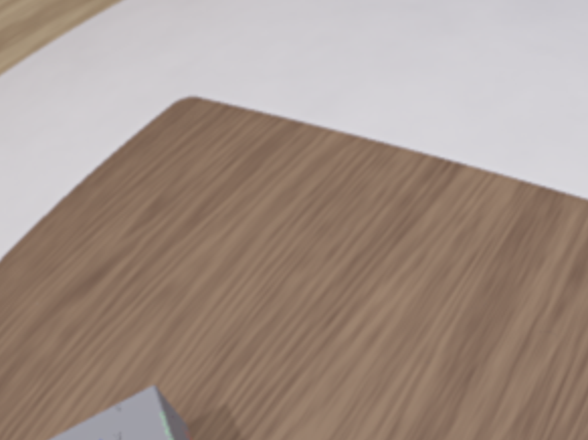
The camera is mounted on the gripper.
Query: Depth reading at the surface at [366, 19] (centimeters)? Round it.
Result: 55
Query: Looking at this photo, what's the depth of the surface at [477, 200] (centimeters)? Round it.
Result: 34
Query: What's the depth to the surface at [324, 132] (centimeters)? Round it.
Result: 42
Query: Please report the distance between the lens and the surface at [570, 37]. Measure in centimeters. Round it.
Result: 46
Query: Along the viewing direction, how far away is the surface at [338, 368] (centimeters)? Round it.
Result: 28
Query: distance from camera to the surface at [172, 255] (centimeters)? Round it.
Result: 37
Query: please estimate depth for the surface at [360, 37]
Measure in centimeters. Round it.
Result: 52
